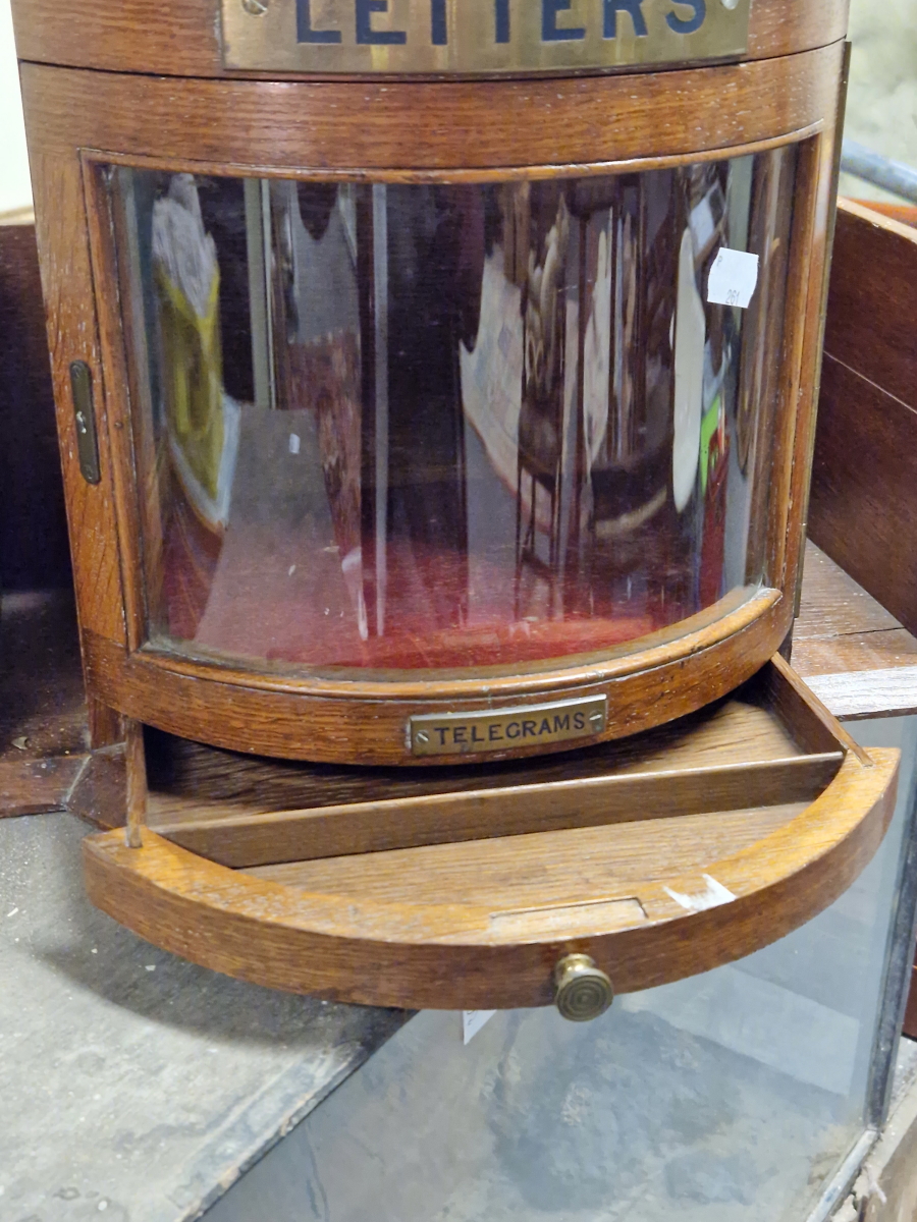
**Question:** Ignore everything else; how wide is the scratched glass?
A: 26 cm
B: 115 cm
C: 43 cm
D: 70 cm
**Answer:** A

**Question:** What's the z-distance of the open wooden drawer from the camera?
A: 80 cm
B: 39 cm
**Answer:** A

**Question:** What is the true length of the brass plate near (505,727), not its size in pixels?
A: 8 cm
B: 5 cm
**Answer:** A

